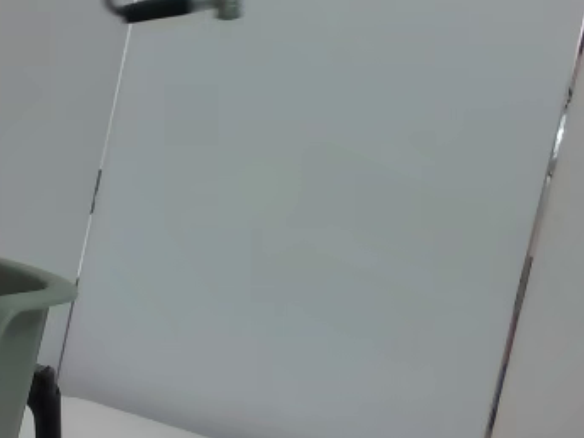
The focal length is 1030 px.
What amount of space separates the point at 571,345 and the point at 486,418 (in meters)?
0.089

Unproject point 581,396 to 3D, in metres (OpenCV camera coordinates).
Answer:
(0.226, 0.140, 0.838)

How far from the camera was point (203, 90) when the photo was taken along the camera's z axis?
36.02 inches

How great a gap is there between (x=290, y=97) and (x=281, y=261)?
0.143m

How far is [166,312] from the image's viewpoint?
92.1cm

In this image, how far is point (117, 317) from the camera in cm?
93.2

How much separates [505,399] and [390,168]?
0.687ft

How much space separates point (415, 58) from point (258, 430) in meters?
0.346

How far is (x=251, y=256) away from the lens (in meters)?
0.902

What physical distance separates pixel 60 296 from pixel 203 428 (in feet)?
2.069

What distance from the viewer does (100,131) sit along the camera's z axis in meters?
0.933

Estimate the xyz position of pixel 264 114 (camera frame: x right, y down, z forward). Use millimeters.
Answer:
(-24, -92, 901)

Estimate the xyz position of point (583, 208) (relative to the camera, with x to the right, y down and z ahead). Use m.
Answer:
(0.228, -0.008, 0.839)

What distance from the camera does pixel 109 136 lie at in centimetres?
93.5

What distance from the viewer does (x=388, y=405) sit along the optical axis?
2.862 ft

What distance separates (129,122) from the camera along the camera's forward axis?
3.055 ft

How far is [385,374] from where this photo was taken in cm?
87.3

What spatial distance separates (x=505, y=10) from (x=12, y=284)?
1.997 feet
